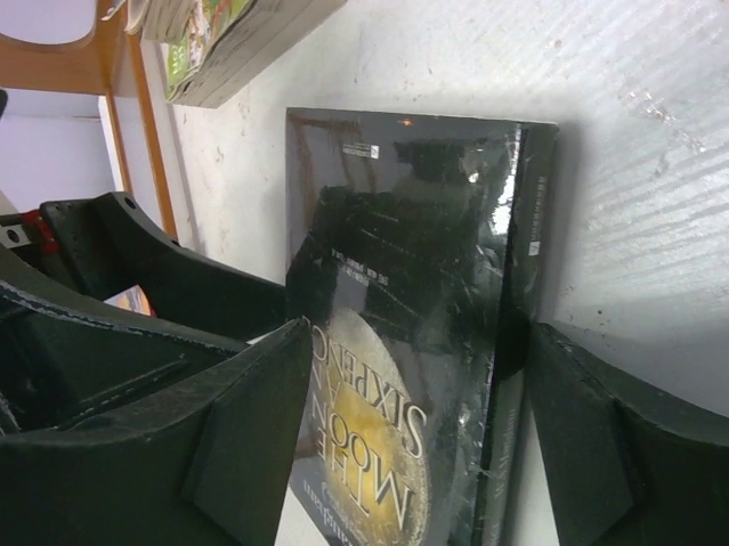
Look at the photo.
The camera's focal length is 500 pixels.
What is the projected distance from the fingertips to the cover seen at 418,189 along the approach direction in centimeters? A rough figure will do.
Roughly 4 centimetres.

